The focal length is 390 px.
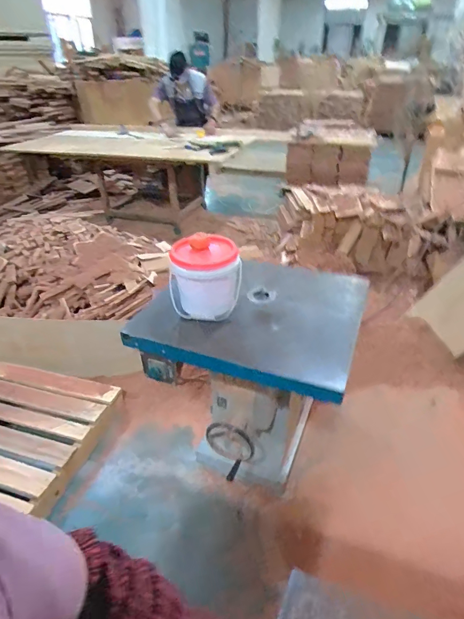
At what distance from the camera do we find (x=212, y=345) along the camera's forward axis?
3.932ft

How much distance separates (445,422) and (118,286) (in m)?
1.92

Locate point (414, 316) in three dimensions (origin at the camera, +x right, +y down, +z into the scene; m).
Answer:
(1.071, 0.041, 2.271)

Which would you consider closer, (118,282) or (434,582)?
(434,582)

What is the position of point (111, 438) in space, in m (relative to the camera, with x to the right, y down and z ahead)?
(-0.526, 0.564, 1.687)

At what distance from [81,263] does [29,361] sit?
2.173 feet

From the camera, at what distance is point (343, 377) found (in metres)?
0.99

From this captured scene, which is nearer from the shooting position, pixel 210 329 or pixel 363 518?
pixel 210 329

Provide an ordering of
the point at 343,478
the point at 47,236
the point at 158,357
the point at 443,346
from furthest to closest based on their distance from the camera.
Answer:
1. the point at 47,236
2. the point at 443,346
3. the point at 343,478
4. the point at 158,357

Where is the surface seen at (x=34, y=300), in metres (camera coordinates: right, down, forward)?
(-1.188, -0.055, 2.331)

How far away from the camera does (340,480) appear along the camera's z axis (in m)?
1.68

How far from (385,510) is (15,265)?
2.44 m

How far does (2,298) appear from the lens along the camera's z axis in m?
2.36

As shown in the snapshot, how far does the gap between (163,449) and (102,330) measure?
667 millimetres

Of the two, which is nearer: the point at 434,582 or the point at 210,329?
the point at 210,329

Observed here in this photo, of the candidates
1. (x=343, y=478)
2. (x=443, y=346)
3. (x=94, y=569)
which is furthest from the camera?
(x=443, y=346)

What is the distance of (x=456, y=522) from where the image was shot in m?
1.62

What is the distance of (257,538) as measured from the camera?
1.39m

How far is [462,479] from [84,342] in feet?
6.22

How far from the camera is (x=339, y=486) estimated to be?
1.66 metres

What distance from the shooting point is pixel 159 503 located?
4.919 feet

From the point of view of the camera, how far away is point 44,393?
182.6cm

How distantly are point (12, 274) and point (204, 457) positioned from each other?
166.7 cm
